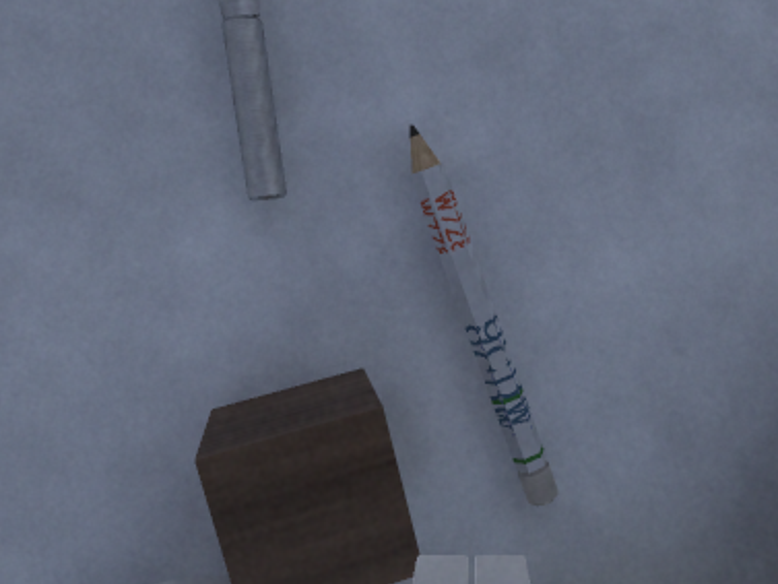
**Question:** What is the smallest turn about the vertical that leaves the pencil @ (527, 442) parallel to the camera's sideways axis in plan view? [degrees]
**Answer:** 69 degrees

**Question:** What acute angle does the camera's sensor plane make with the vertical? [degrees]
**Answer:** 80 degrees

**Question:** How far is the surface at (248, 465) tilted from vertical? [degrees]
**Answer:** 90 degrees

